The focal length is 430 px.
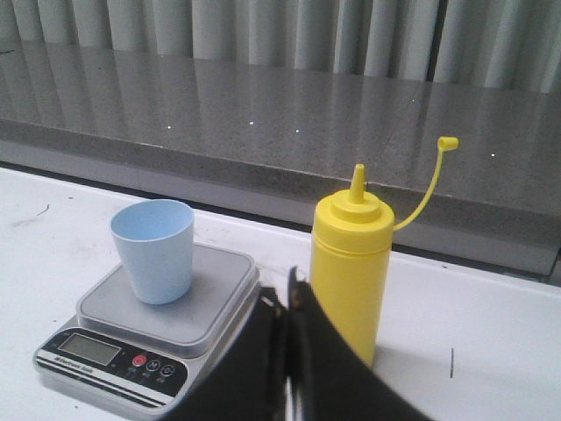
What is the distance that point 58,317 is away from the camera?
45.6 centimetres

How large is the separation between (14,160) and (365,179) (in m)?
0.625

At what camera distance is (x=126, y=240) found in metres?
0.370

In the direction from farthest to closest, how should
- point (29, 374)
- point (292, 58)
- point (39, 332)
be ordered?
point (292, 58) → point (39, 332) → point (29, 374)

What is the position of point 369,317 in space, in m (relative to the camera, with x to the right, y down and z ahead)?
(0.072, 0.092, 0.339)

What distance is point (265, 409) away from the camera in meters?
0.064

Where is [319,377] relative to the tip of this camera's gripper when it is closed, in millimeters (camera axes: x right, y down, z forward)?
(4, -2, -44)

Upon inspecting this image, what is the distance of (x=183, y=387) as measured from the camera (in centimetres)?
35.9

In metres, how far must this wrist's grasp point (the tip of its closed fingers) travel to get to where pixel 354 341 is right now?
0.251

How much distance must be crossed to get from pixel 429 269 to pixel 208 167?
12.91 inches

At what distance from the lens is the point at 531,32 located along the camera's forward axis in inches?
37.67

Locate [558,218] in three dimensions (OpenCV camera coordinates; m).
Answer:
(0.306, 0.020, 0.474)

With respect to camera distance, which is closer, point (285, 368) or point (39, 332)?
point (285, 368)

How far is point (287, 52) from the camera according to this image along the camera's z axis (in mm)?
1184

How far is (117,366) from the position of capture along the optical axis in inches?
14.78

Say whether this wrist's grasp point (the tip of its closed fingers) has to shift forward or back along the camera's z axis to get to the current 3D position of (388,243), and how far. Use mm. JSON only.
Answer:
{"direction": "forward", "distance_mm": 202}

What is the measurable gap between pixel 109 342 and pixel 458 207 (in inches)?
15.80

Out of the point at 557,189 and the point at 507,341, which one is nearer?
the point at 507,341

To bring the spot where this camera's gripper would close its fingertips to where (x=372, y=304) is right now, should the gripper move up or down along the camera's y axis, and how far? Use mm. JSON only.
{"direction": "down", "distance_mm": 48}

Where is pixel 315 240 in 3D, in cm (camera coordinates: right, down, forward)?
(2.8, 3.0, 32.4)

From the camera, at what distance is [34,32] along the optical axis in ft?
4.745

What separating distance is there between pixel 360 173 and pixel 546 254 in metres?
0.333

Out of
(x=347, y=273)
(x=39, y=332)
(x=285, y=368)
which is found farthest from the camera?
(x=39, y=332)

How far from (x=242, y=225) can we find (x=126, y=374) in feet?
0.951

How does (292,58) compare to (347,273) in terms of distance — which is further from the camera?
(292,58)

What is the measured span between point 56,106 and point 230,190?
41.0 centimetres

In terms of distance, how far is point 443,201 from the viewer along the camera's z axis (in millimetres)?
513
